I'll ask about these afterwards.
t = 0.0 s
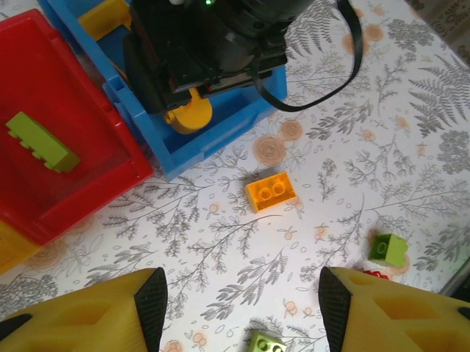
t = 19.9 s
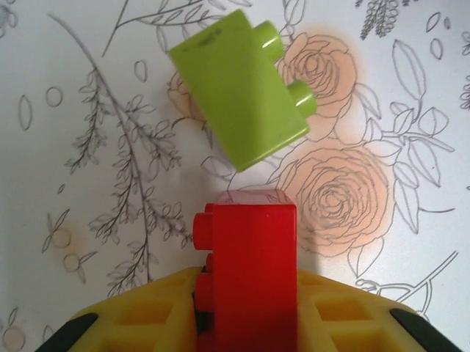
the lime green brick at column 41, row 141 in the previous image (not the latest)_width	3 centimeters
